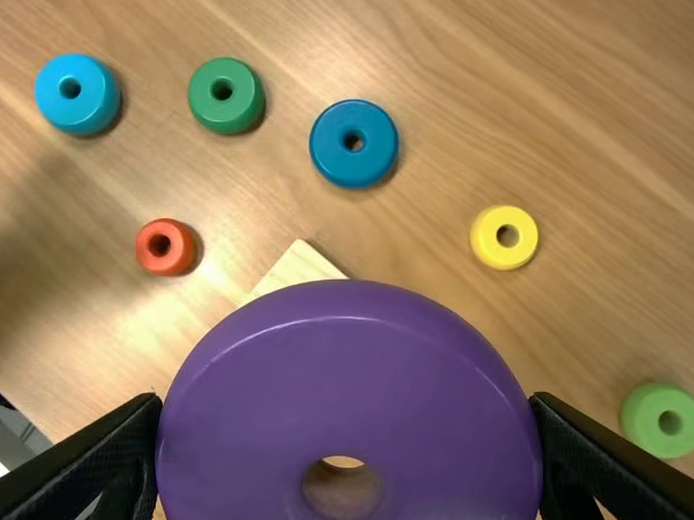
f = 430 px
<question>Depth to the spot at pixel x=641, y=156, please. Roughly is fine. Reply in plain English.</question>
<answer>I'd estimate 13 inches.</answer>
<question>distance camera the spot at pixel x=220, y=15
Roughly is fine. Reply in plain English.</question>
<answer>Maybe 14 inches.</answer>
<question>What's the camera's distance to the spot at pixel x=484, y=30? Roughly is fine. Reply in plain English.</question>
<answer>The camera is 13 inches from the spot at pixel x=484, y=30.</answer>
